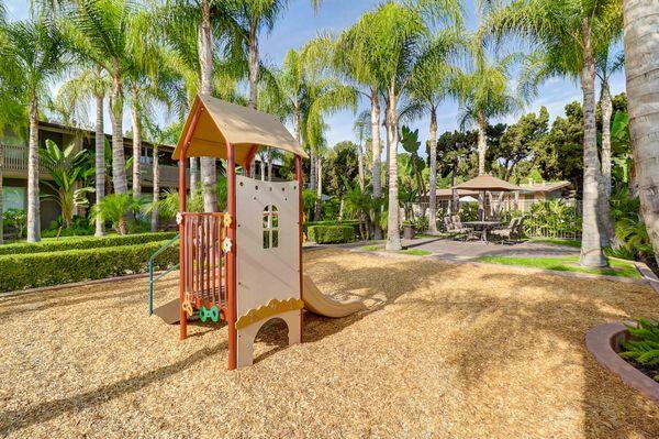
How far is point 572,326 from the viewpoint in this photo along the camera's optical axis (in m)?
4.78

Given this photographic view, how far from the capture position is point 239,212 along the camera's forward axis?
12.4 feet

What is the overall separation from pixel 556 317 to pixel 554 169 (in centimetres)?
2955

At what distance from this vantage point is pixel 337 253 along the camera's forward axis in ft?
41.1

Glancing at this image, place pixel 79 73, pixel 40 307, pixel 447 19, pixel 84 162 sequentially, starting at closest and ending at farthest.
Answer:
pixel 40 307
pixel 447 19
pixel 79 73
pixel 84 162

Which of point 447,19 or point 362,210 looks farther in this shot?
point 362,210

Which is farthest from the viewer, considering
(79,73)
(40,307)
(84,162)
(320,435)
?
(84,162)

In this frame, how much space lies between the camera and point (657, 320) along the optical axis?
4.64m

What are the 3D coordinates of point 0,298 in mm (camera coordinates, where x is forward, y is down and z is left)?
(6504, 1615, 6718)

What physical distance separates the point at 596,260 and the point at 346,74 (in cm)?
1092

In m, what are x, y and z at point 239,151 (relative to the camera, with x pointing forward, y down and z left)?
(6.01, -1.28, 1.69)

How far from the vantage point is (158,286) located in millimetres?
7621

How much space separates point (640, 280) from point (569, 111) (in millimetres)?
27226

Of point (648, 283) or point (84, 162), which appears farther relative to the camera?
point (84, 162)

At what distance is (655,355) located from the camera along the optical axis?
3.43 m

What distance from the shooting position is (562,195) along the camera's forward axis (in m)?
32.3

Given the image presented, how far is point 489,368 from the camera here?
3.66m

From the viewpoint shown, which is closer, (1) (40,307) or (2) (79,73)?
(1) (40,307)

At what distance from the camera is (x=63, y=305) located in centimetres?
611

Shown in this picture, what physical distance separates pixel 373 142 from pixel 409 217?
286 inches

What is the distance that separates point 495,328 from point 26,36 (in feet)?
49.8

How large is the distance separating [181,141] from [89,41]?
1008 cm

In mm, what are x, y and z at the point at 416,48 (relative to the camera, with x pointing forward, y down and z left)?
(12125, -6482, -3325)
